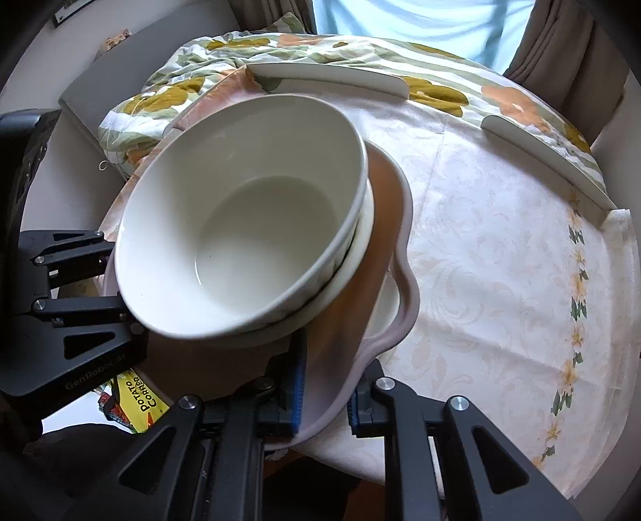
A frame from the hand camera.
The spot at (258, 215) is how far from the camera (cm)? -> 13.3cm
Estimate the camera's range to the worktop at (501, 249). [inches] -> 7.0in
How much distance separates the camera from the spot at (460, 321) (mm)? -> 160mm
